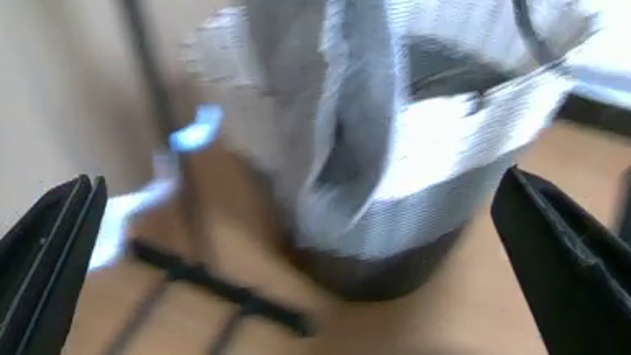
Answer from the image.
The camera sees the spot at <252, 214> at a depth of 41.9in.
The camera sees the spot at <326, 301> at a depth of 37.4in.
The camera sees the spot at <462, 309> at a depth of 36.8in.
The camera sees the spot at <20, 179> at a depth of 28.6in.
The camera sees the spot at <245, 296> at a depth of 36.8in.
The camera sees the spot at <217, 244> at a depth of 40.0in.
